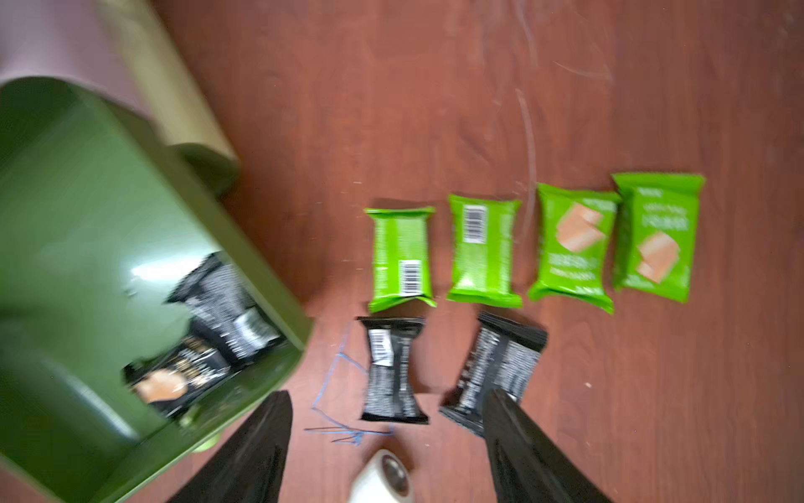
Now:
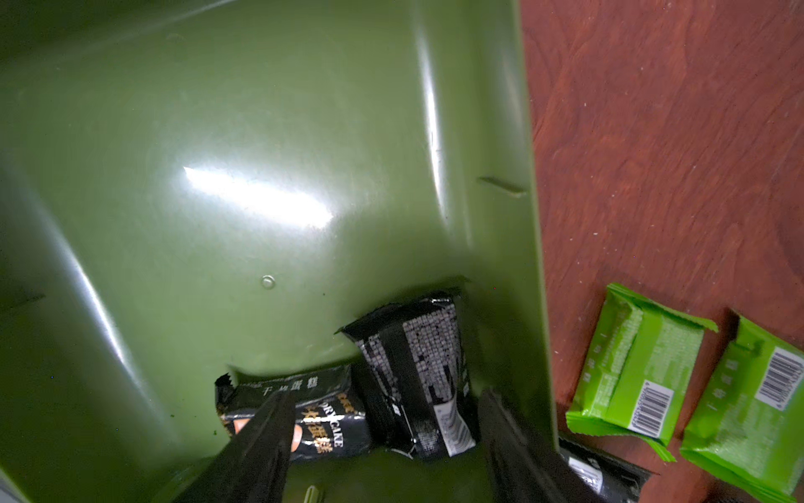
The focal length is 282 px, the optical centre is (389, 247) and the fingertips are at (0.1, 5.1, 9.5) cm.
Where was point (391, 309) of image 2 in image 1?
[197, 274]
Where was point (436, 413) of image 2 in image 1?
[238, 324]
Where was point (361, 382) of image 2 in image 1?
[196, 327]
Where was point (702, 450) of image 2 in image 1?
[453, 290]
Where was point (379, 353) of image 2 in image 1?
[199, 304]
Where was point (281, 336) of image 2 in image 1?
[152, 323]
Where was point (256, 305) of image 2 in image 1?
[127, 310]
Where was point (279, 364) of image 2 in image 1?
[162, 343]
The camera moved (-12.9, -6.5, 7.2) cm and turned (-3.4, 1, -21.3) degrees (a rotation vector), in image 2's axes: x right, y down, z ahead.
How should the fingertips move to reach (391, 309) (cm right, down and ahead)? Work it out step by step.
Match in image 1: (197, 274)
Lens distortion: small
Corrected for the turn = (197, 274) rotated by (3.4, -1, 21.3) degrees = (196, 184)
Shift in x = 196 - 391 = -195 px
Pixels from centre = 196 - 389 = -193 px
Depth = (focal length * move right - pixels from centre * move ahead) / shift = (282 * (-12.9) - (-193) * 7.2) / (-195) = (-3637.8 - (-1389.6)) / (-195) = -2248.2 / (-195) = 11.5 cm
Right of the camera = (x - centre x) * depth / focal length = (391 - 389) * 11.5 / 282 = 0.1 cm
Down from the camera = (y - centre y) * depth / focal length = (309 - 247) * 11.5 / 282 = 2.5 cm
From the fingertips = (right, down, depth) - fingertips = (0.1, 2.5, 11.5) - (0.1, 5.1, 9.5) = (0.0, -2.6, 2.0) cm
Would closing now pinch that exact spot? no
